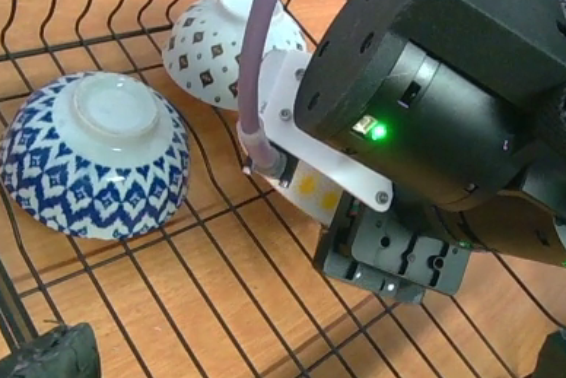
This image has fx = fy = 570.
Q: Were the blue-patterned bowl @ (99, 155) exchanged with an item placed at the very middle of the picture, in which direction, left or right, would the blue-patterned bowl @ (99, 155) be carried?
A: right
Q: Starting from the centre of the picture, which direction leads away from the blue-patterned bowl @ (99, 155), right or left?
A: right
